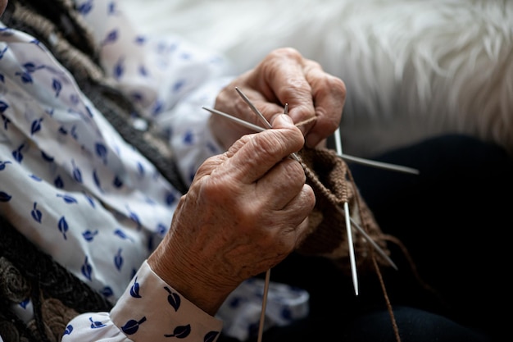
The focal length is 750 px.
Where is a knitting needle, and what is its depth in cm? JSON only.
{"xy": [341, 155], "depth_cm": 63.1}
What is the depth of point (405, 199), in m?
0.741
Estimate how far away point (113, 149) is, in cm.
70.2
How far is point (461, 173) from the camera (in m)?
0.739
